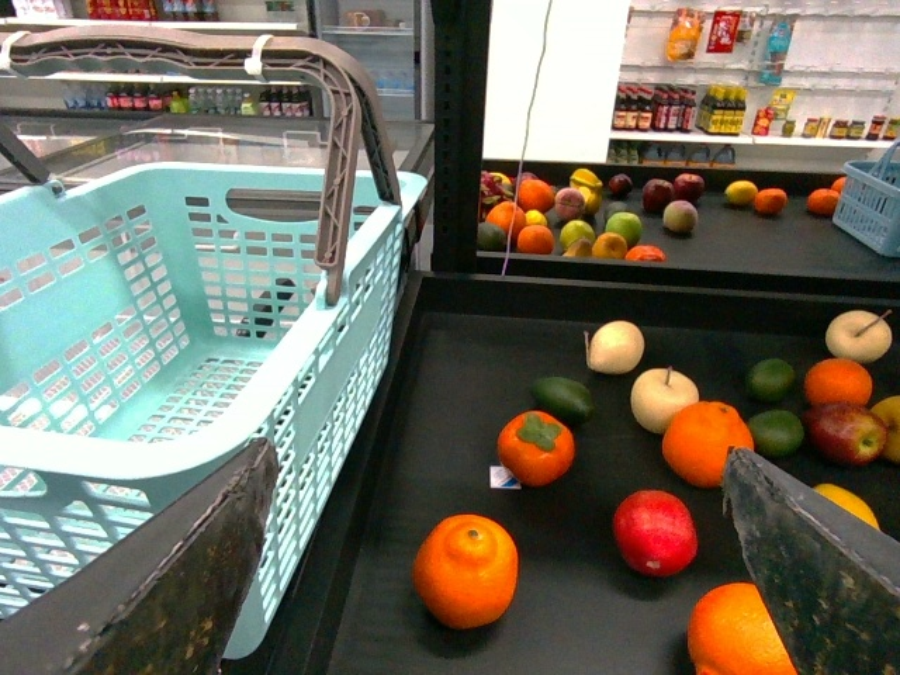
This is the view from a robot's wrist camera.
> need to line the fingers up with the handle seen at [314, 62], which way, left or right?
Left.
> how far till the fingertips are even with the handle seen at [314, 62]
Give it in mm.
242 mm.
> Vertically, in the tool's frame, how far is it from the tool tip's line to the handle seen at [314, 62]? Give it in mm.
Up by 51 mm.
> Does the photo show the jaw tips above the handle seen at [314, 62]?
No.
